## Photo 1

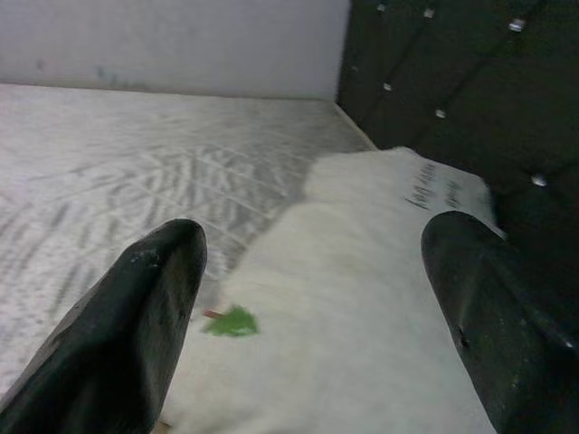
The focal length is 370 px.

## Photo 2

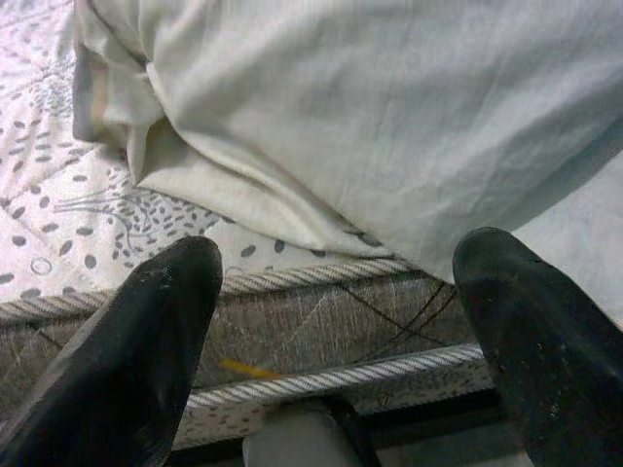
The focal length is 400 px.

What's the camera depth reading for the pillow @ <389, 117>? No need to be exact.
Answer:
0.16 m
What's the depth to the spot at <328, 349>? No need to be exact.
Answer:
0.21 m
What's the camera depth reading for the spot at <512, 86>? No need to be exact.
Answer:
0.14 m
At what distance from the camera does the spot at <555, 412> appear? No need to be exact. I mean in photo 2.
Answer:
0.06 m
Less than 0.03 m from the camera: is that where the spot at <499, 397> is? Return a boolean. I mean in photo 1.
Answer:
False
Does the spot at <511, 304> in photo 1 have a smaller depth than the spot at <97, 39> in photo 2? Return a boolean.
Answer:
True
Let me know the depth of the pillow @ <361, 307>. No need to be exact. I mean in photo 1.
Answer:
0.31 m
